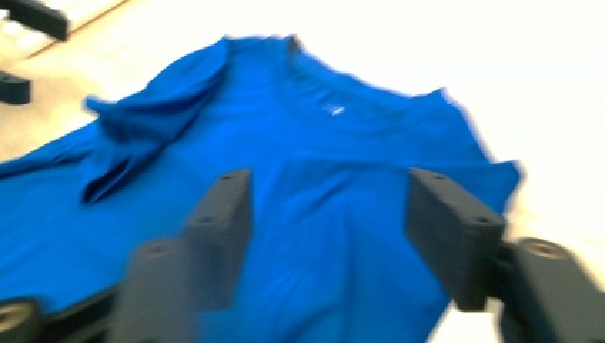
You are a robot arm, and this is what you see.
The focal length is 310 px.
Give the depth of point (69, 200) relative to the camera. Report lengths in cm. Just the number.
20.8
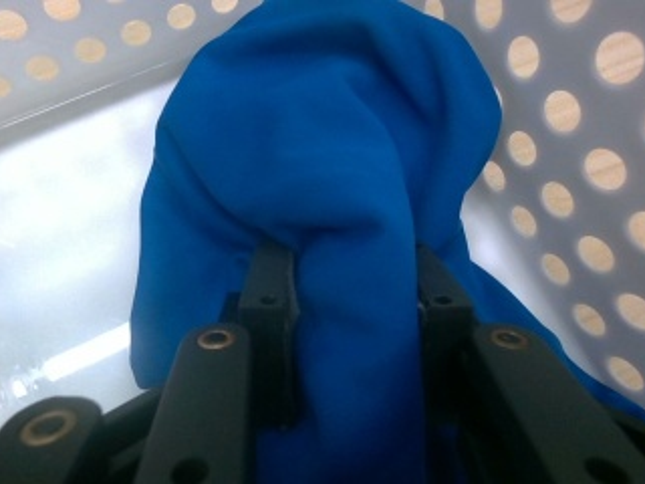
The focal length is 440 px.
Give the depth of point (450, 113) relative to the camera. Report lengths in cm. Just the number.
9.3
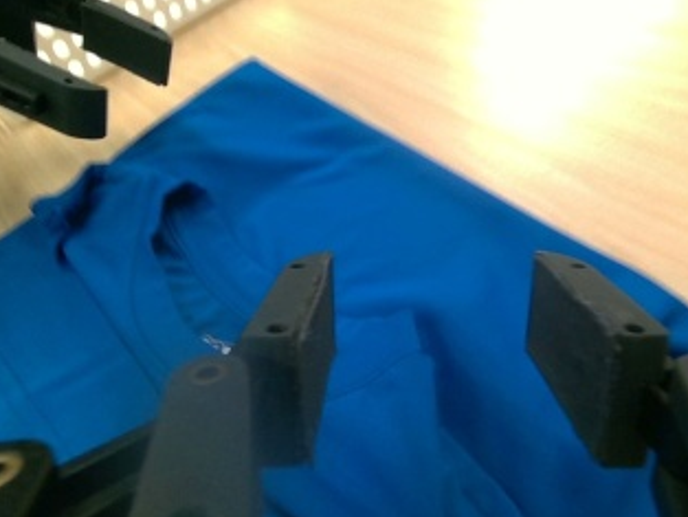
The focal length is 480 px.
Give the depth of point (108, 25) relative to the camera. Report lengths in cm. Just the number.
22.2
